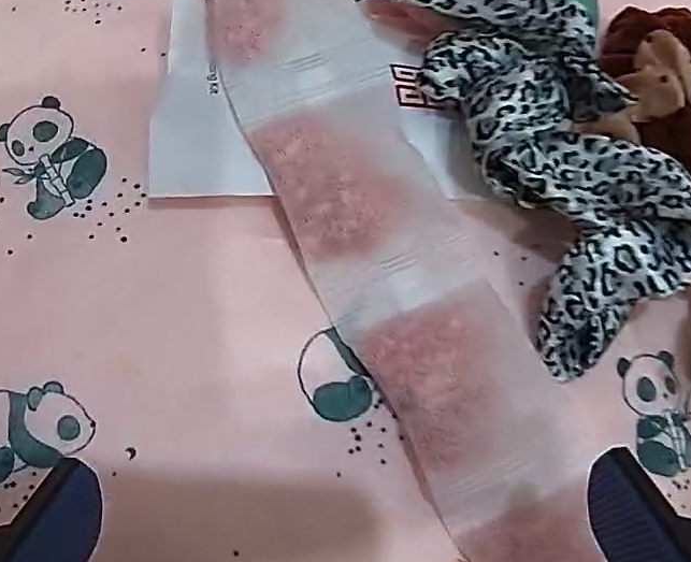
how far is the spot at pixel x=512, y=230 from the spot at pixel x=522, y=464 in real life
(A) 19.0 cm
(B) 6.4 cm
(C) 11.0 cm
-> B
What depth does the camera see the spot at pixel x=658, y=558 at?
(A) 4.2 cm
(B) 8.5 cm
(C) 33.5 cm
(D) 16.8 cm
-> B
How far does the spot at pixel x=123, y=192 sit from the spot at pixel x=658, y=558?
(A) 6.8 cm
(B) 14.2 cm
-> B
